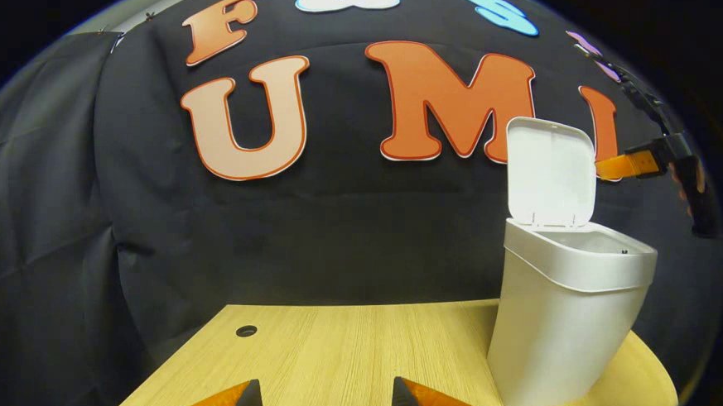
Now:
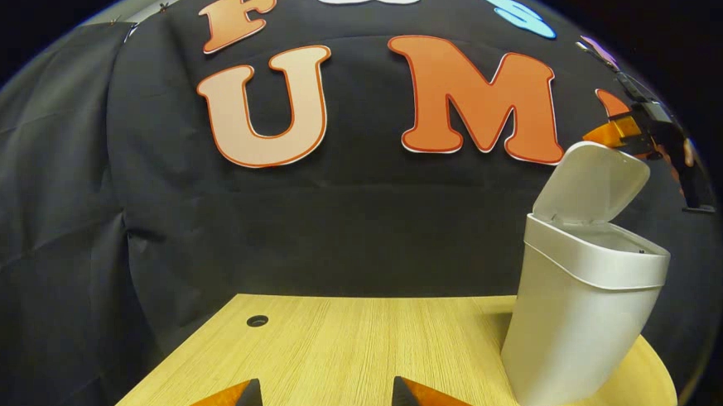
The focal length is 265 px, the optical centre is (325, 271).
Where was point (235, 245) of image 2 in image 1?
[222, 257]
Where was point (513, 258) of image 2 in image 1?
[496, 262]
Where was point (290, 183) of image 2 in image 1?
[273, 195]
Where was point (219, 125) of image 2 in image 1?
[203, 138]
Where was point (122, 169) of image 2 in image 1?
[110, 183]
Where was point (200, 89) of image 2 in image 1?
[183, 103]
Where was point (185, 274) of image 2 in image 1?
[175, 286]
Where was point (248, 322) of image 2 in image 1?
[237, 333]
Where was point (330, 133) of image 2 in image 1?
[310, 144]
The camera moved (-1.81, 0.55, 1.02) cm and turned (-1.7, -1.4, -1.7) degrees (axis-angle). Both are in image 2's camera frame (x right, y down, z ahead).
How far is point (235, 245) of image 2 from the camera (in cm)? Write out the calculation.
In image 1: (222, 257)
Lens distortion: small
Without the rotation = (222, 257) rotated by (1.7, 1.4, 1.7) degrees = (230, 246)
Shift in x = 230 − 235 = -5 px, too small to triangulate
Depth ≈ 59.3 cm
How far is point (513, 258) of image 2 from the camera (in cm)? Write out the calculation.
In image 1: (496, 262)
Lens distortion: too large to triangulate
Depth ≈ 49.7 cm
